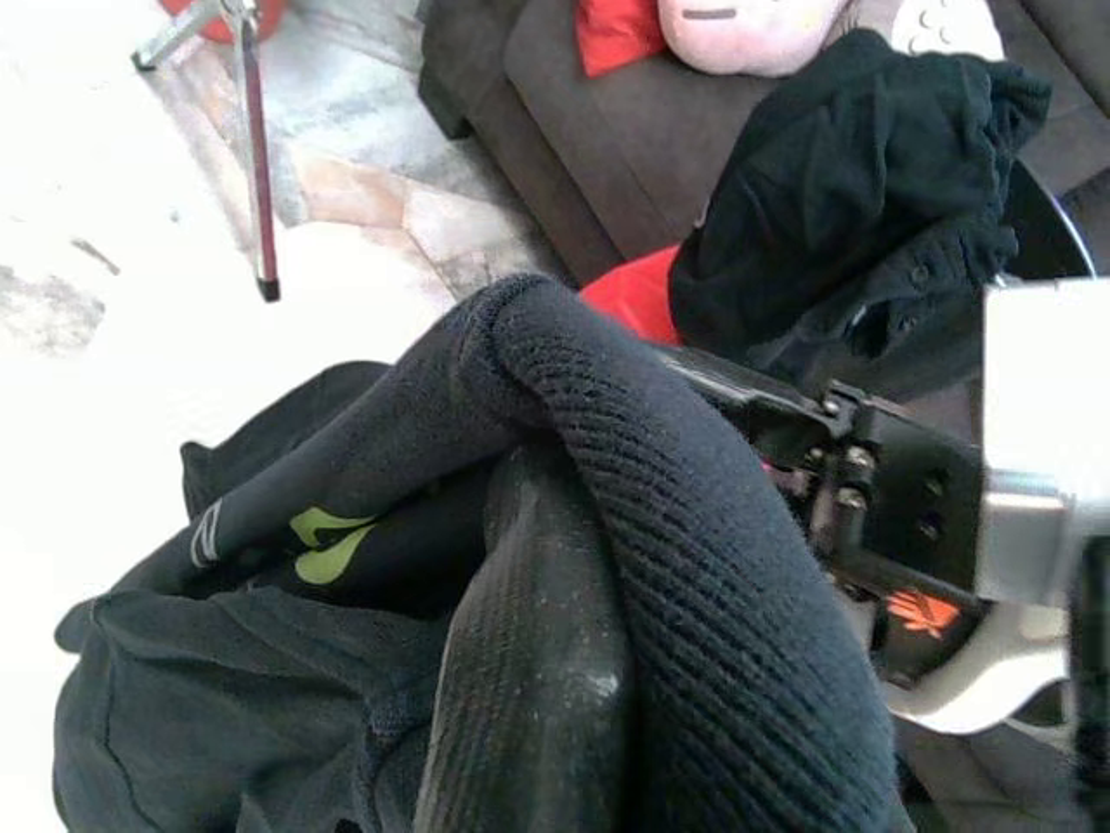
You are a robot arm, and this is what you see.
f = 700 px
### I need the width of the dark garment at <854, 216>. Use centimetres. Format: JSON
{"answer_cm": 21.6}

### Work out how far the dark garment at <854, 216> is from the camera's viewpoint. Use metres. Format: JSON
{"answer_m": 0.491}

